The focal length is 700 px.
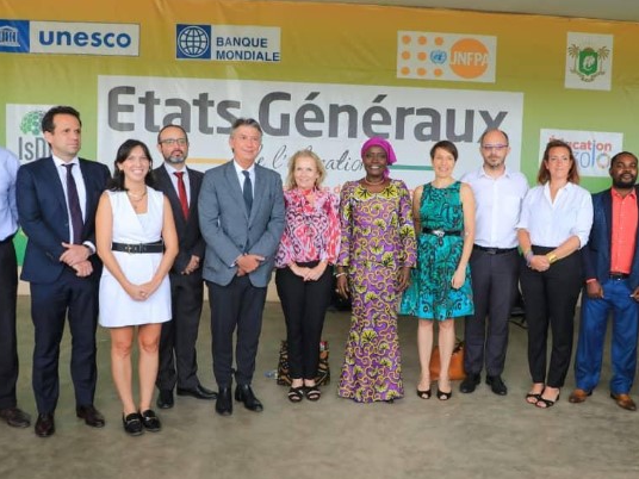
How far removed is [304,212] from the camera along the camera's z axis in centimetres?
391

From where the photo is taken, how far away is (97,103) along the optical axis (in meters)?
7.11

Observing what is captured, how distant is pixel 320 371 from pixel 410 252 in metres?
1.02

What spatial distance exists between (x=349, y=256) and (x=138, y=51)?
4079mm

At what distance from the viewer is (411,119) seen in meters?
7.09

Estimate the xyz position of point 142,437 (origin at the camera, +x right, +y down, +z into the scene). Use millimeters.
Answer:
(-888, 1000, 3592)

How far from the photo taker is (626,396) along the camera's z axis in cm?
405

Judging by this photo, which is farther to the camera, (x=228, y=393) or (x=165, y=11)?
(x=165, y=11)

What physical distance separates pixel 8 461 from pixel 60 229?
1.09 metres

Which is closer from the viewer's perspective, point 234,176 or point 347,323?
point 234,176

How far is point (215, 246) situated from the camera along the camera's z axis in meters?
3.78

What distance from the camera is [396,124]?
7.09 meters

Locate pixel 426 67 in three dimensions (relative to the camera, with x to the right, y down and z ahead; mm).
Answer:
(1072, -1729, 7015)

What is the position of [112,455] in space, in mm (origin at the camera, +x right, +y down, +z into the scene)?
(-968, 1017, 3360)

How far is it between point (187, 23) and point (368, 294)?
13.7 ft

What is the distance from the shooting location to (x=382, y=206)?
153 inches

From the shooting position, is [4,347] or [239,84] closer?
[4,347]

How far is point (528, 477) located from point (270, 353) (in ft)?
8.53

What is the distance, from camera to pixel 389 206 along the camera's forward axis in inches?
154

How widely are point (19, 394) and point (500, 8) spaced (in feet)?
17.8

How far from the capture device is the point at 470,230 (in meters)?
3.98
